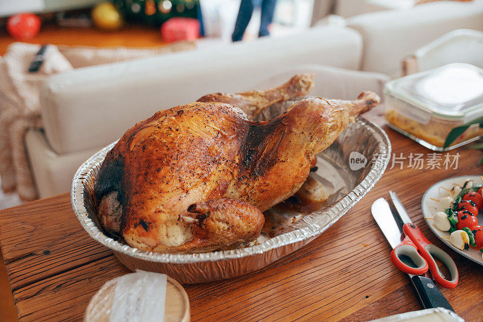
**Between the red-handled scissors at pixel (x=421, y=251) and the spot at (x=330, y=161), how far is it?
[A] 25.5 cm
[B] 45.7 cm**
[A]

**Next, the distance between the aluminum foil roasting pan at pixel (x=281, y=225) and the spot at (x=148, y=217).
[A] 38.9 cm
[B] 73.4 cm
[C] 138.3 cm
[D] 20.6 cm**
[D]

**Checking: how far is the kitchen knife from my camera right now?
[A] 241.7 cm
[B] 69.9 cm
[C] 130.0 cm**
[B]

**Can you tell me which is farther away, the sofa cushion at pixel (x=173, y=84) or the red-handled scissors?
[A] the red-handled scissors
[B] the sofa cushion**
[B]

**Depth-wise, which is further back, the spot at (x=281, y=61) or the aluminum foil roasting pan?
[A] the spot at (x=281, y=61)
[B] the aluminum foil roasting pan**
[A]

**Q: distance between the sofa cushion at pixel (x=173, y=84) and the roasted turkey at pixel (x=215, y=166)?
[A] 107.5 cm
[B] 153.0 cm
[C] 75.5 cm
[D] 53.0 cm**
[D]

